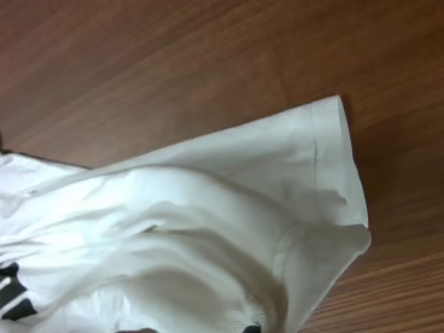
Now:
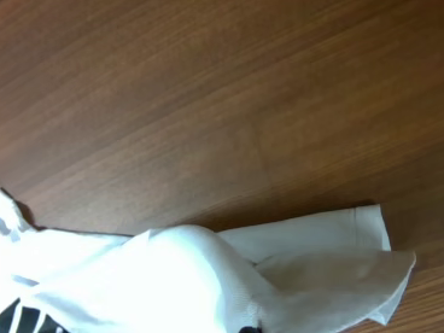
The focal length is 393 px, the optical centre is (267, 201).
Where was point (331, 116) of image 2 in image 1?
[369, 38]
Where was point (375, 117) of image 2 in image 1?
[425, 38]
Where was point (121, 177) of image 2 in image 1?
[124, 115]
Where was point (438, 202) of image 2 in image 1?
out of view
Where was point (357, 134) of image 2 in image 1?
[401, 60]
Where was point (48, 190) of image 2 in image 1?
[48, 129]
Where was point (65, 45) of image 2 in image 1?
out of view
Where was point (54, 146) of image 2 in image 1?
[53, 80]
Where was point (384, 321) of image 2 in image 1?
hidden
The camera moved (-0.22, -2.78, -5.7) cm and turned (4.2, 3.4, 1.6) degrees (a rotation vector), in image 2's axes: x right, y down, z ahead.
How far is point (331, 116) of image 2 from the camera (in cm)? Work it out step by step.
Match in image 1: (369, 38)
Lens distortion: small
Without the rotation = (369, 38) rotated by (-4.2, -3.4, -1.6) degrees = (338, 70)
Disparity in y = 70 − 116 = -46 px
Pixels from centre = 70 − 201 = -131 px
Depth = (focal length × move down − pixels from centre × move ahead) ÷ disparity = (393 × (-2.78) − (-131) × (-5.7)) ÷ (-46) = (-1092.54 − 746.7) ÷ (-46) = -1839.24 ÷ (-46) = 40.0 cm
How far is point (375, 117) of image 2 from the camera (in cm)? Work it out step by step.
Match in image 1: (425, 38)
Lens distortion: small
Without the rotation = (425, 38) rotated by (-4.2, -3.4, -1.6) degrees = (391, 70)
Disparity in y = 70 − 117 = -47 px
Pixels from centre = 70 − 201 = -131 px
Depth = (focal length × move down − pixels from centre × move ahead) ÷ disparity = (393 × (-2.78) − (-131) × (-5.7)) ÷ (-47) = (-1092.54 − 746.7) ÷ (-47) = -1839.24 ÷ (-47) = 39.1 cm
